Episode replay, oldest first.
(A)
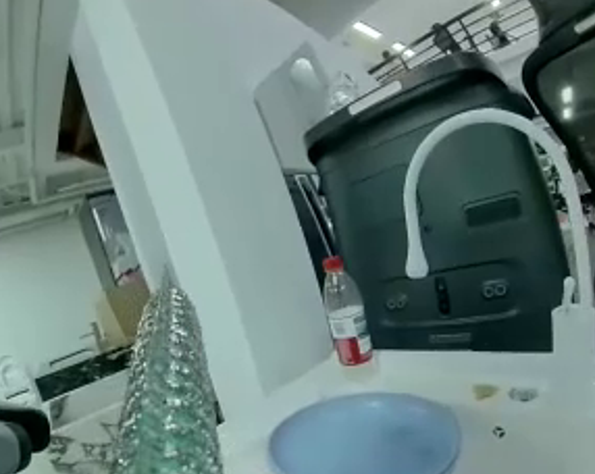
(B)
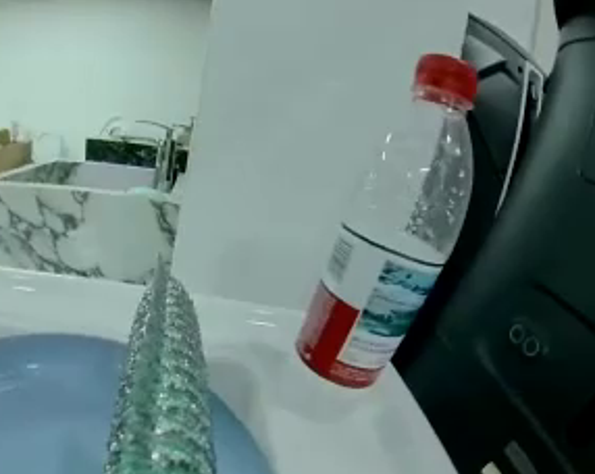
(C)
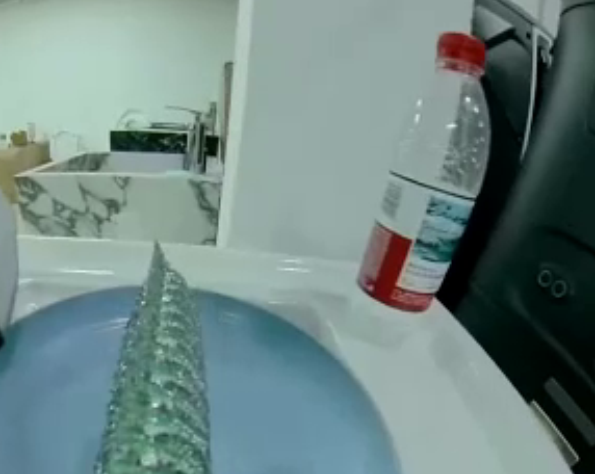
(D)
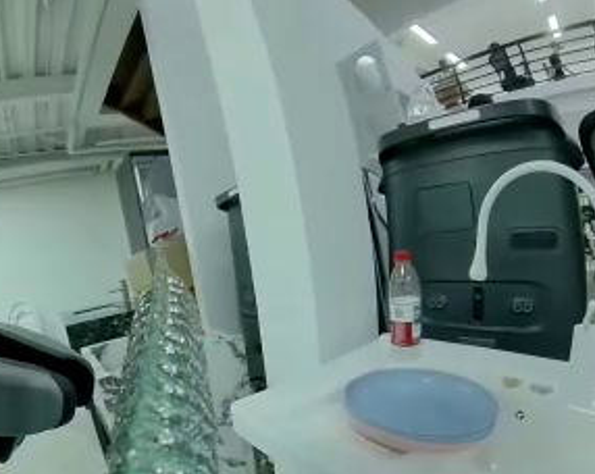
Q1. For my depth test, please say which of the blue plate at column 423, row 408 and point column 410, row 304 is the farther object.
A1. Point column 410, row 304.

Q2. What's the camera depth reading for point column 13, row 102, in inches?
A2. 77.8 inches.

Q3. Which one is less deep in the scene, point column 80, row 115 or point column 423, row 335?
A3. Point column 423, row 335.

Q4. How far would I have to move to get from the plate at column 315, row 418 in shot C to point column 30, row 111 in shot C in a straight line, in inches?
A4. 174.9 inches.

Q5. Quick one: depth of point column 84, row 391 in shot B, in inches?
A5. 6.0 inches.

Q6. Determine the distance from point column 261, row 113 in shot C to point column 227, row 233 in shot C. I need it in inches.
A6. 5.6 inches.

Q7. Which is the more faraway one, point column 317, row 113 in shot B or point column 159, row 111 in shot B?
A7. Point column 159, row 111 in shot B.

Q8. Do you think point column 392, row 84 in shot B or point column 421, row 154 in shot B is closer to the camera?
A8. Point column 421, row 154 in shot B.

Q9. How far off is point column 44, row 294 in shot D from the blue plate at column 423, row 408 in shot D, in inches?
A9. 152.1 inches.

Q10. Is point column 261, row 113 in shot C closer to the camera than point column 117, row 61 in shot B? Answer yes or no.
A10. Yes.

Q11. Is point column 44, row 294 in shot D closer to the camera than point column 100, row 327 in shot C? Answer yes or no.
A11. No.

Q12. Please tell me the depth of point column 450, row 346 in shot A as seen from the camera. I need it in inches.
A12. 30.1 inches.

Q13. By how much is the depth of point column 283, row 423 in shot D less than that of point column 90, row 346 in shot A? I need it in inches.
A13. 43.9 inches.

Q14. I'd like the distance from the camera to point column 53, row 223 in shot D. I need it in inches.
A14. 118.8 inches.

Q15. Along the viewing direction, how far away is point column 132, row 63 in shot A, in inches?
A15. 26.0 inches.

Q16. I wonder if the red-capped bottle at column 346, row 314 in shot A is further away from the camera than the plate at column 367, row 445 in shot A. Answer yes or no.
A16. Yes.

